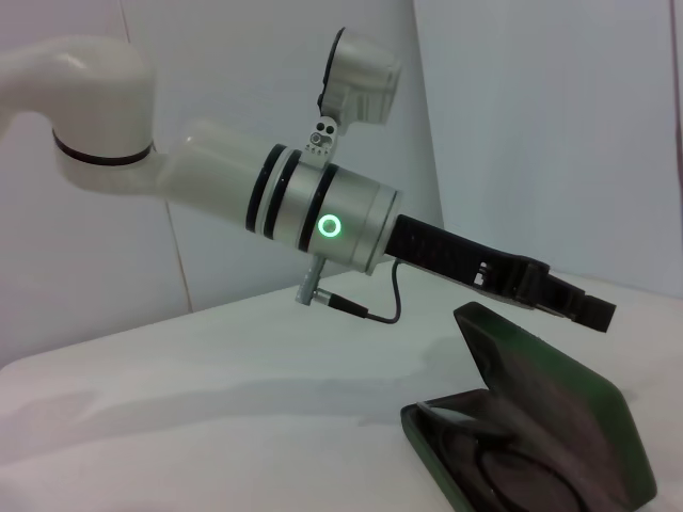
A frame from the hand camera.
How far is point (584,54) from where the picture was taken (inches)? Tell me briefly. The range from the camera to point (584,54) is 24.5 inches.
How far apart, point to point, are point (251,483) and the case at pixel (576,410) (inches)? Tell me briefly. A straight line from point (251,483) to the case at pixel (576,410) would be 8.3 inches long.
So how far away from us is the case at pixel (576,410) in this picture (inches)? Tell me briefly. The distance from the camera to the case at pixel (576,410) is 12.7 inches.
How far is point (465,385) from point (416,384) (inches)? Tell me briefly. The Euclidean distance from point (465,385) to point (416,384) measures 1.6 inches.
what is distance between point (641,371) and point (297,478)
Use inches. Tell me briefly. The Euclidean distance from point (641,371) to point (297,478) measures 10.7 inches.
